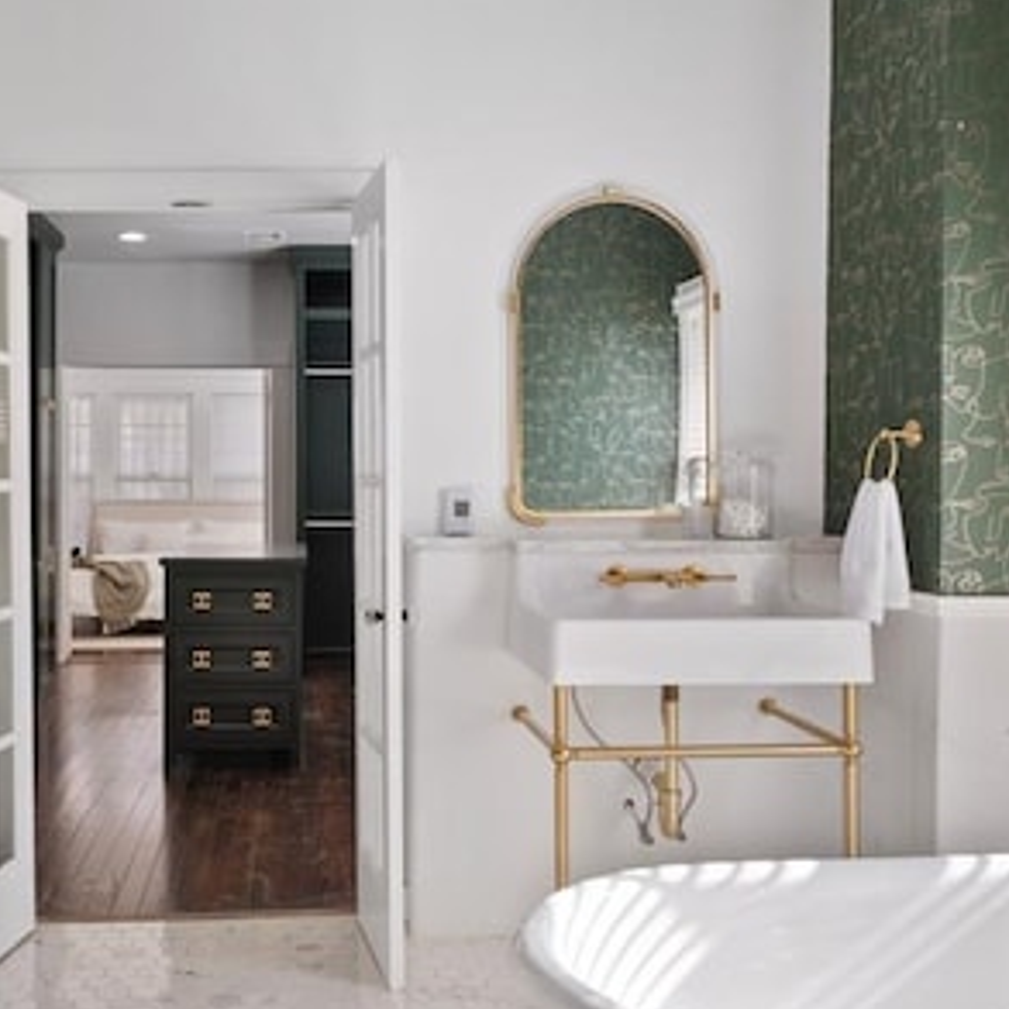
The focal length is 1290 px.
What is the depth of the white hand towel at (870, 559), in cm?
289.1
